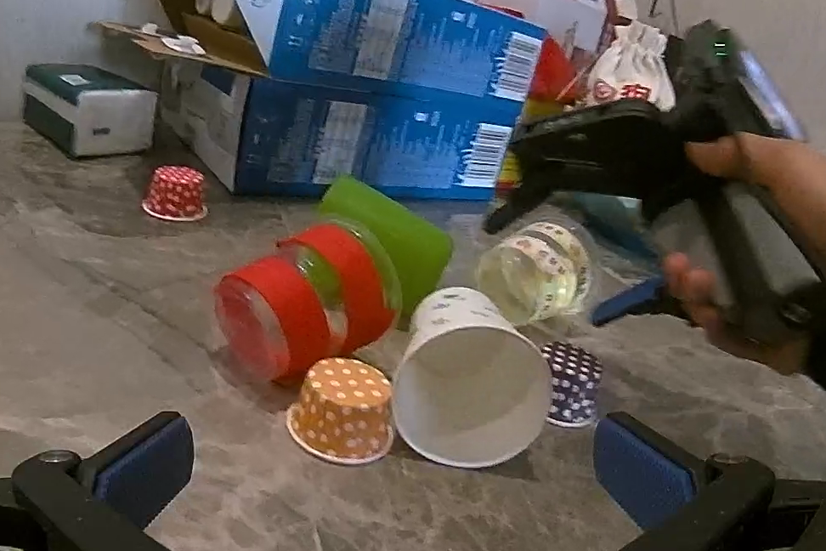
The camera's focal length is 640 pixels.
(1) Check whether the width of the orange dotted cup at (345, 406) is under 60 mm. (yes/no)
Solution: yes
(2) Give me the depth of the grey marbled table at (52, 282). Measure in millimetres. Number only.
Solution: 337
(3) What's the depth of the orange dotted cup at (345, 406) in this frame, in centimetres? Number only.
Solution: 26.4
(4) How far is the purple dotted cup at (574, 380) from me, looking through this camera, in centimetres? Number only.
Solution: 33.4
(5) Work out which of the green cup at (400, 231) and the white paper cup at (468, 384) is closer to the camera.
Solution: white paper cup
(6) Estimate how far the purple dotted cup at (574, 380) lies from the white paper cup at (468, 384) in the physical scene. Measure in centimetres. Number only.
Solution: 8.9
